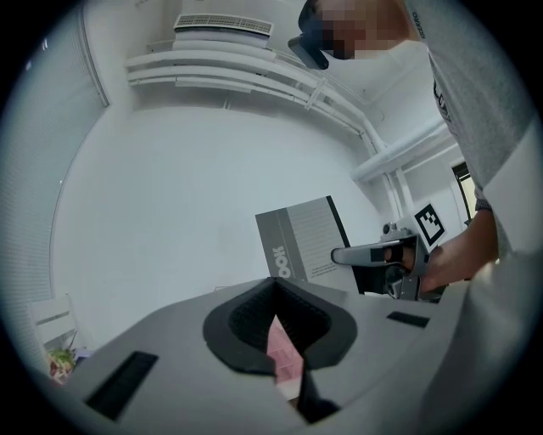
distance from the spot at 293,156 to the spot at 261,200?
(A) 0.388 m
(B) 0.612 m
(B) 0.612 m
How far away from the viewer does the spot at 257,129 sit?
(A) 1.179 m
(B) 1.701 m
(A) 1.179 m
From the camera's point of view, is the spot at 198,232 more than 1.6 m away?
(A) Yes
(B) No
(B) No
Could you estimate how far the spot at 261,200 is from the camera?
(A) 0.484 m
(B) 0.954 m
(B) 0.954 m
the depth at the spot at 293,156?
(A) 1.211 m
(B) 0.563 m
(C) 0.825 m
(A) 1.211 m
